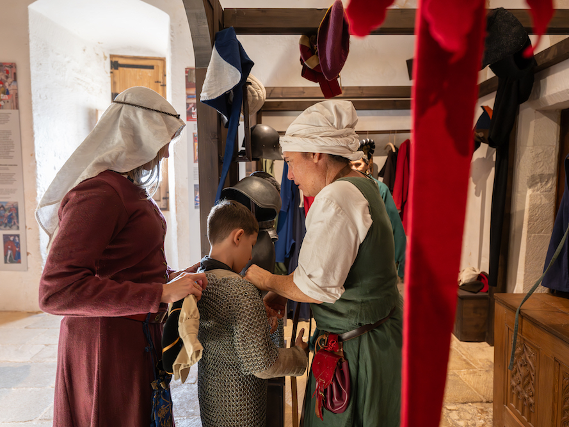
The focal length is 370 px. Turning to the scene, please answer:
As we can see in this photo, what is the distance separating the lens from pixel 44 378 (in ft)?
9.89

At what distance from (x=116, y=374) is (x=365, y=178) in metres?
1.05

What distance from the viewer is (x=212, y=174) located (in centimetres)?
207

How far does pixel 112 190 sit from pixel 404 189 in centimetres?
366

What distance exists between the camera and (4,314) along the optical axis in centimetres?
444

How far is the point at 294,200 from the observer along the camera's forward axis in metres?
3.94

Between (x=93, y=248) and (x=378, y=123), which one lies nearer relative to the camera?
(x=93, y=248)

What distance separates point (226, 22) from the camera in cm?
208

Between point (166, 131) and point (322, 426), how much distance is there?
1.16 meters

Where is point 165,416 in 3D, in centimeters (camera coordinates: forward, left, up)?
(128, 41, -70)

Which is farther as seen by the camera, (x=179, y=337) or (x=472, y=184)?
(x=472, y=184)

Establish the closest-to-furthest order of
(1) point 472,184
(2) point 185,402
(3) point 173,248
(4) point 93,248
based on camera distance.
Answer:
(4) point 93,248 < (2) point 185,402 < (1) point 472,184 < (3) point 173,248

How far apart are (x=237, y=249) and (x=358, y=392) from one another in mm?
664

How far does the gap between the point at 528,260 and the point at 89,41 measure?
239 inches

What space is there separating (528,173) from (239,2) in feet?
11.9

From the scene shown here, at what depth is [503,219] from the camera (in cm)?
331

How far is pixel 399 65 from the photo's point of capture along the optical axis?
15.9ft

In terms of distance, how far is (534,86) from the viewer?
10.0ft

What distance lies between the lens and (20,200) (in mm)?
4467

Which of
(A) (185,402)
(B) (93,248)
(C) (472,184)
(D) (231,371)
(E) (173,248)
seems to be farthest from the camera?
(E) (173,248)

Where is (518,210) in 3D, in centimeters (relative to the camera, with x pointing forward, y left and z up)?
(327, -207, 2)

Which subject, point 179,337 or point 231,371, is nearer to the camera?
point 179,337

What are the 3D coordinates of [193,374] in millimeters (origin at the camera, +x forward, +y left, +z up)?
(3166, 772, -1371)
